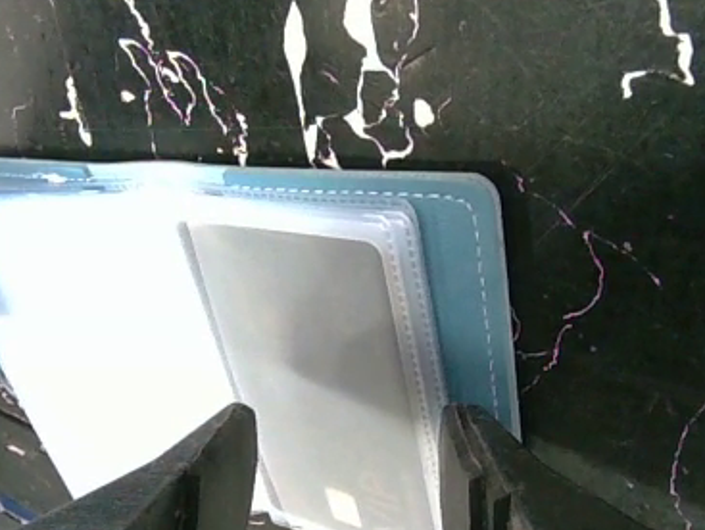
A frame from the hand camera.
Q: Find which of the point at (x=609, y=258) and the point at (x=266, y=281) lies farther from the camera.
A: point at (x=266, y=281)
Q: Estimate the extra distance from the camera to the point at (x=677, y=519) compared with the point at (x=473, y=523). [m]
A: 0.037
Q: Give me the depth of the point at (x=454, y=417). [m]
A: 0.131
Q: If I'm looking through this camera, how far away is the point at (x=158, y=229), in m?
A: 0.170
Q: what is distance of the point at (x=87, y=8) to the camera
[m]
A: 0.162
